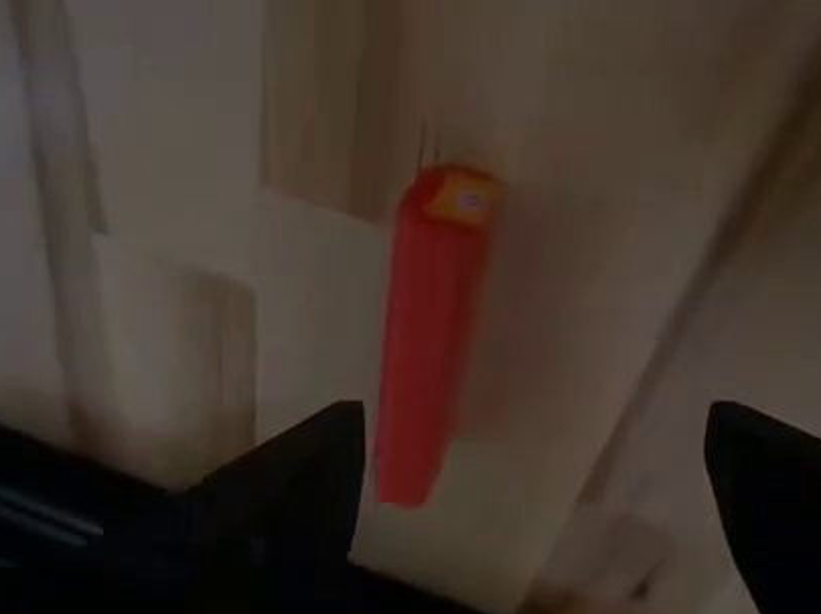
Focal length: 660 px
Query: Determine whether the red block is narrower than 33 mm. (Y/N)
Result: Y
